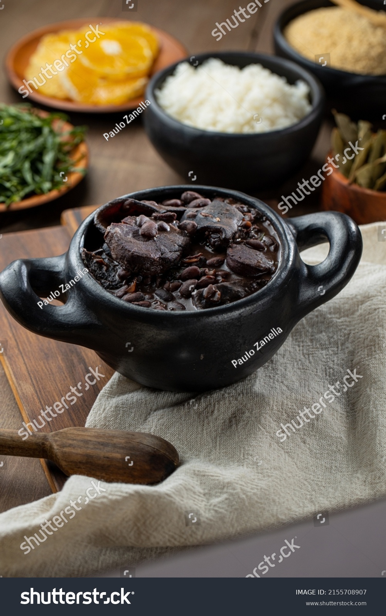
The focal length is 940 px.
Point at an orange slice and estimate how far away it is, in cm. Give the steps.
Pixel: (98, 87)
Opposite edges: (61, 82), (142, 92)
Size in the image = √((142 - 61)² + (92 - 82)²) = 82 px
Physical size ≈ 7.8 cm
Depth = focal length × physical size / size in the image = 940 × 7.8 / 82 = 89.4 cm
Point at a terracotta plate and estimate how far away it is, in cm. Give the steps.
Pixel: (32, 42)
Opposite edges: (5, 67), (187, 54)
Size in the image = √((187 - 5)² + (67 - 54)²) = 182 px
Physical size ≈ 18.4 cm
Depth = focal length × physical size / size in the image = 940 × 18.4 / 182 = 95.0 cm
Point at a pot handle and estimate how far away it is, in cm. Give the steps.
Pixel: (335, 260)
Opposite edges: (319, 305), (332, 212)
Size in the image = √((332 - 319)² + (305 - 212)²) = 94 px
Physical size ≈ 5.9 cm
Depth = focal length × physical size / size in the image = 940 × 5.9 / 94 = 59.0 cm
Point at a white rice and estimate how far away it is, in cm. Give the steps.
Pixel: (233, 97)
Opposite edges: (155, 91), (310, 104)
Size in the image = √((310 - 155)² + (104 - 91)²) = 156 px
Physical size ≈ 13.1 cm
Depth = focal length × physical size / size in the image = 940 × 13.1 / 156 = 78.9 cm
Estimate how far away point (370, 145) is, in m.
0.741
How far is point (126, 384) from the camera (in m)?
0.604
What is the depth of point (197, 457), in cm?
57.4
